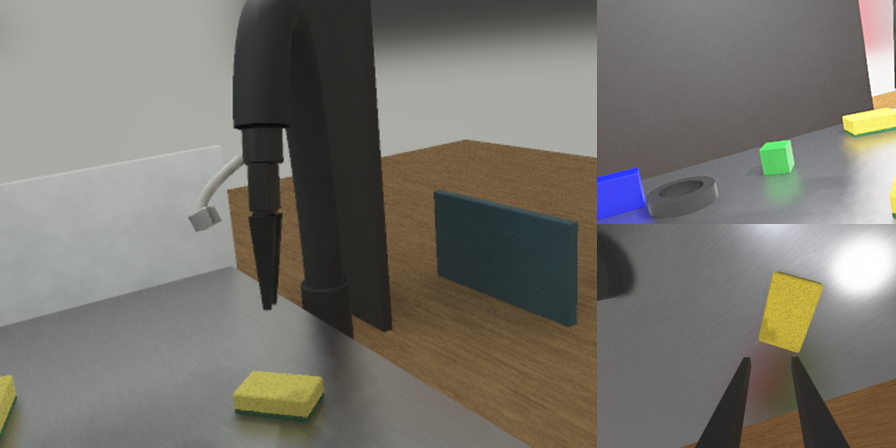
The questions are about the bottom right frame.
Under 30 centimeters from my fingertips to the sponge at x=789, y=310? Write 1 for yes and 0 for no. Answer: 1
